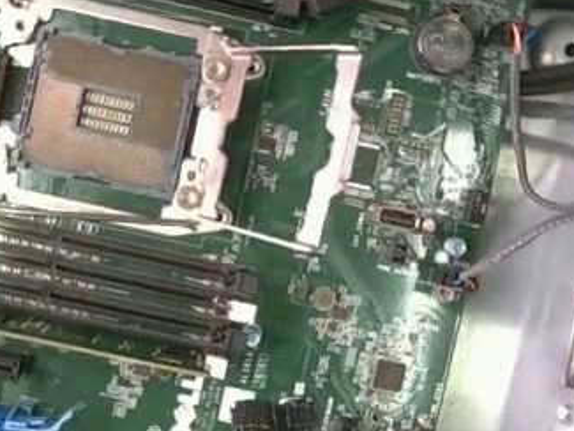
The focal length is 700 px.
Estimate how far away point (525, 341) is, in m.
0.278
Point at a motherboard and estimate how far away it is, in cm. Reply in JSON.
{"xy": [52, 188], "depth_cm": 25.1}
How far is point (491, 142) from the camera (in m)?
0.258
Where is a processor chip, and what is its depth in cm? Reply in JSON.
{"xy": [106, 117], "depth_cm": 25.0}
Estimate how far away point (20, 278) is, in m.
0.249
